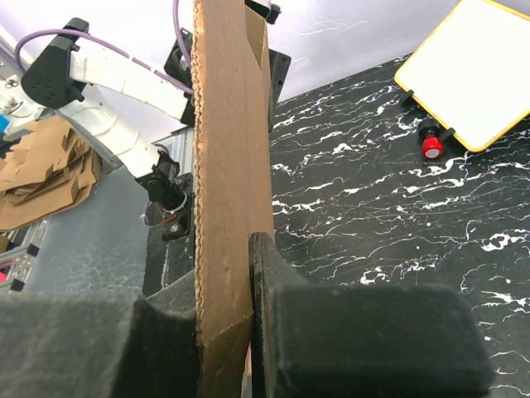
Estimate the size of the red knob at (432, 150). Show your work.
Real span ≈ 4.2 cm
Edges: (432, 136), (432, 158)
Span in the image = 158 − 136 = 22 px
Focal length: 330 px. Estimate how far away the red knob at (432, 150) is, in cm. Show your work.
Distance from the camera = focal length × real span / span in the image = 330 × 4.2 / 22 = 63.0 cm
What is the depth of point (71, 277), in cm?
78.9
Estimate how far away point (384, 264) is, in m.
0.54
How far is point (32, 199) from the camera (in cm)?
102.6
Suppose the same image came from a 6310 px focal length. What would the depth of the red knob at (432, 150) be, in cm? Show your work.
Distance from the camera = focal length × real span / span in the image = 6310 × 4.2 / 22 = 1204.6 cm
